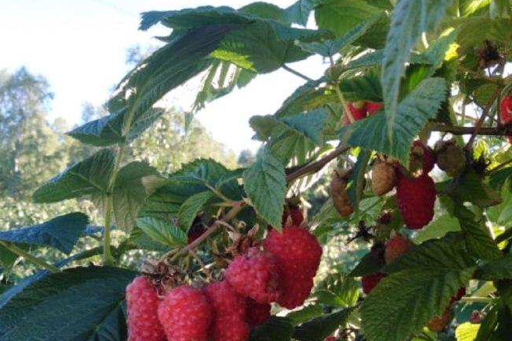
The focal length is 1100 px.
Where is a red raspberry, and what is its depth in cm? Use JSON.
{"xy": [295, 263], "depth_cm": 34.6}
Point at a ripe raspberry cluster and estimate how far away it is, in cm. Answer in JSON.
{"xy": [224, 298], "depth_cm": 33.3}
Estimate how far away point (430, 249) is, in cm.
38.2
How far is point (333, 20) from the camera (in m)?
0.48
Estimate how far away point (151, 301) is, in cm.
33.0
